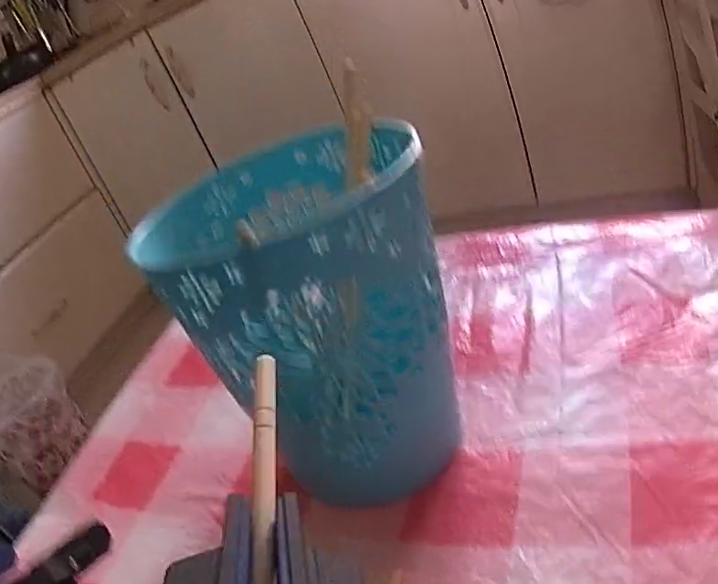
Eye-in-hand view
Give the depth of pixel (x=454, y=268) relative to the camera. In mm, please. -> 436 millimetres or so.
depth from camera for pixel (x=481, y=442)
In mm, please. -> About 286 millimetres.
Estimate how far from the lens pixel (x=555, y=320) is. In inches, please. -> Depth: 13.7 inches.
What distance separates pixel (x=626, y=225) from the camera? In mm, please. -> That's 404 millimetres.
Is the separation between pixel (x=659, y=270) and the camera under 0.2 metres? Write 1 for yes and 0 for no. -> 0
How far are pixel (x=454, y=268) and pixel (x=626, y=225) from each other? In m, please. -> roughly 0.145 metres
